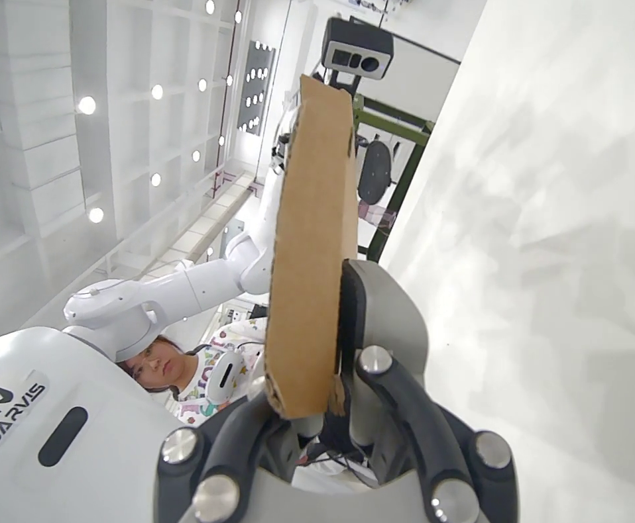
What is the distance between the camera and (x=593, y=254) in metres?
0.19

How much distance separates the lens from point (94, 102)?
14.093ft

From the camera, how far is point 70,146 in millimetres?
4306

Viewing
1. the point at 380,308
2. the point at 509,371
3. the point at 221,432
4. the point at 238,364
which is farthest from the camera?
the point at 238,364

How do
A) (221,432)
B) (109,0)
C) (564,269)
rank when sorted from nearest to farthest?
(221,432) → (564,269) → (109,0)

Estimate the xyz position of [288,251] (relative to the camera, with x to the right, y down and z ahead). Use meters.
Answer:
(-0.008, -0.003, 0.087)

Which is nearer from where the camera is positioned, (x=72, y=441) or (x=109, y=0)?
(x=72, y=441)

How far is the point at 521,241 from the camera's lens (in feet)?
0.88

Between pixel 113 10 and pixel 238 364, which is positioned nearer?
pixel 238 364

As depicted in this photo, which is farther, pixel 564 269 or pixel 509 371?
pixel 509 371

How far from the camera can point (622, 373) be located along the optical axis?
0.15m

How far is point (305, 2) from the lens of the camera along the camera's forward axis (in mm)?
4876

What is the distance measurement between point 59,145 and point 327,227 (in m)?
5.40

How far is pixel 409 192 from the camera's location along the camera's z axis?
64.2 cm

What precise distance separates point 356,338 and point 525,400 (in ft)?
0.68

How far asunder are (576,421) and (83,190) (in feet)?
19.10

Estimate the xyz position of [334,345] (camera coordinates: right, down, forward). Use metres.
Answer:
(0.004, 0.022, 0.084)

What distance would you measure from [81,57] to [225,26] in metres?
2.38

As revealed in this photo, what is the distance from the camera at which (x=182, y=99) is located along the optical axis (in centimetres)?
527.6

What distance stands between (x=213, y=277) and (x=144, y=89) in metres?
5.18

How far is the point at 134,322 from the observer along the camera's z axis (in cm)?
56.7

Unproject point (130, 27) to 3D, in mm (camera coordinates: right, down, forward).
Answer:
(-2324, -2916, 4047)

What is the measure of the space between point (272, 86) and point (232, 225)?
8.635ft
